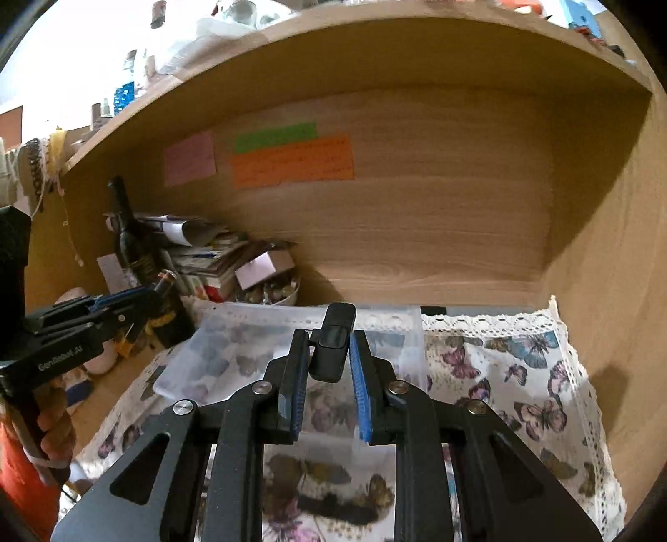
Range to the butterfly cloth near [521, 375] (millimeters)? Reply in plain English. Its depth is about 231 mm.
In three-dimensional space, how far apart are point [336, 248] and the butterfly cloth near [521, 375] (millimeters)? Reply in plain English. Close to 333 mm.
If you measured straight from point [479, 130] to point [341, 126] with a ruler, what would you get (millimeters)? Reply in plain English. ~193 mm
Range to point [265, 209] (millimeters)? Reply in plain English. 413 mm.
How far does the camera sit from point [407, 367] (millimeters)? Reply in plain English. Looks like 291 mm.
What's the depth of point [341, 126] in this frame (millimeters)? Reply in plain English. Point [341, 126] sits about 317 mm away.
